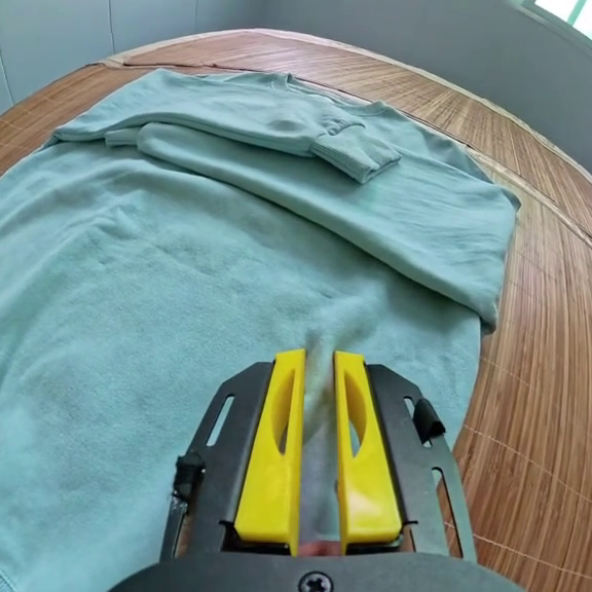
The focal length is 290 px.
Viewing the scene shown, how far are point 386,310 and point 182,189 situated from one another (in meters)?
0.195

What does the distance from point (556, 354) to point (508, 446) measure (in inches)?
4.92

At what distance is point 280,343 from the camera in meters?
0.173

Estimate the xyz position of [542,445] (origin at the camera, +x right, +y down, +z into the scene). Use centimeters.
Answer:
(19.2, 10.3, 14.7)

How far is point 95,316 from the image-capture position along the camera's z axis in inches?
6.65

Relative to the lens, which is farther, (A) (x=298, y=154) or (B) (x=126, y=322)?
(A) (x=298, y=154)

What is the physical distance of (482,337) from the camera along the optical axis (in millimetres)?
199

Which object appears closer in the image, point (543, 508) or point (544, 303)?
point (543, 508)

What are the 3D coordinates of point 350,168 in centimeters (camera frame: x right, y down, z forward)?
(5.0, -12.5, 26.6)

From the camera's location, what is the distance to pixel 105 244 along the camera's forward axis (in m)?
0.202

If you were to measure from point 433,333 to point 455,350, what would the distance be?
0.020m

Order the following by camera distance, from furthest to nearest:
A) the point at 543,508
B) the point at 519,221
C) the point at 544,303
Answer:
the point at 519,221 > the point at 544,303 > the point at 543,508

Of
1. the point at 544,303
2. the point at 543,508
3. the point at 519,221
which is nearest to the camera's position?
the point at 543,508

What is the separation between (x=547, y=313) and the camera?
0.226m

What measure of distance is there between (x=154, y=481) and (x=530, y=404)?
10.57 inches

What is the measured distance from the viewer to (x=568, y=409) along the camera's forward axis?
6.59 inches

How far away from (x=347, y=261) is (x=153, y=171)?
19.7 centimetres

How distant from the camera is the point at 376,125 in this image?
0.374m

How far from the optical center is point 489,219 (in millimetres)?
266

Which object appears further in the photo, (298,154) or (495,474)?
(298,154)

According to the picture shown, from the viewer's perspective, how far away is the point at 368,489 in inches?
2.29

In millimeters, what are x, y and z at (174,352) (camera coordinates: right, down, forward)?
(-74, 30, 162)

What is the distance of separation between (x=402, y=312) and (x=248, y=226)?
133mm
